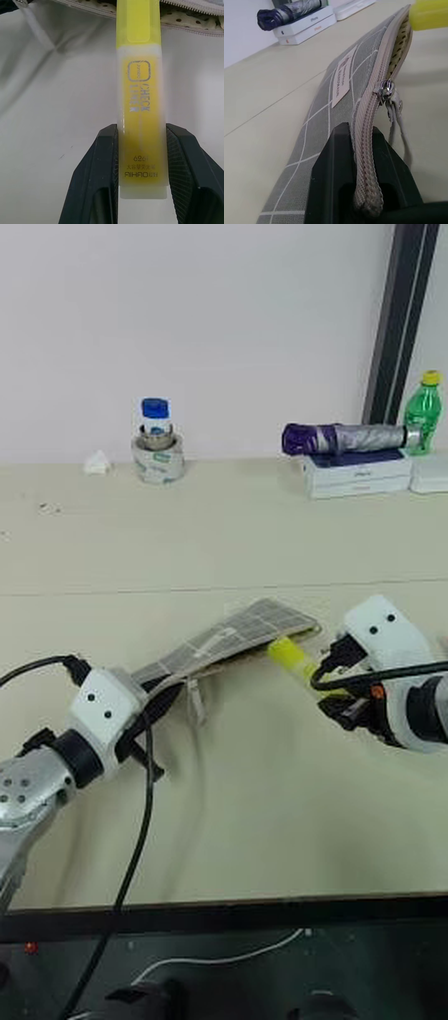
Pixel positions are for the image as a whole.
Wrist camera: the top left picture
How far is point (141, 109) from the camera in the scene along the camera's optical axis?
0.285 feet

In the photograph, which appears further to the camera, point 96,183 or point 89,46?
point 89,46

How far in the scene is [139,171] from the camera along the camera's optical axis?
84 millimetres

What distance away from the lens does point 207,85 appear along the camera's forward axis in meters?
0.169

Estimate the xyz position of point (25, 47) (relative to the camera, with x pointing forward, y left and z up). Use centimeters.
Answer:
(20.2, 9.2, 6.9)

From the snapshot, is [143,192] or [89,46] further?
[89,46]

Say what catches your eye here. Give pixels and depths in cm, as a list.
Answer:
- yellow highlighter (139, 93): 8.8 cm

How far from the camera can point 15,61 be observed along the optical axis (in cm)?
19.9

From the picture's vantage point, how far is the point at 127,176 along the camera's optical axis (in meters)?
0.085

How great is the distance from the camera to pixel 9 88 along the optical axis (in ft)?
0.624

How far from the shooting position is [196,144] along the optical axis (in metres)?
0.069

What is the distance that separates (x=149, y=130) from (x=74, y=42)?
0.153 m

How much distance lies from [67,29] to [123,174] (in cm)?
17.7

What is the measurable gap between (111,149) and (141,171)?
24 millimetres

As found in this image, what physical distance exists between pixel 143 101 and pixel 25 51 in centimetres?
16.7

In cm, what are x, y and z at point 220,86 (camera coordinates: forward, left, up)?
(16.8, -10.3, 2.4)

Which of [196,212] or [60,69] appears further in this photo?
[60,69]

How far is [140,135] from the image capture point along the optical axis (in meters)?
0.085
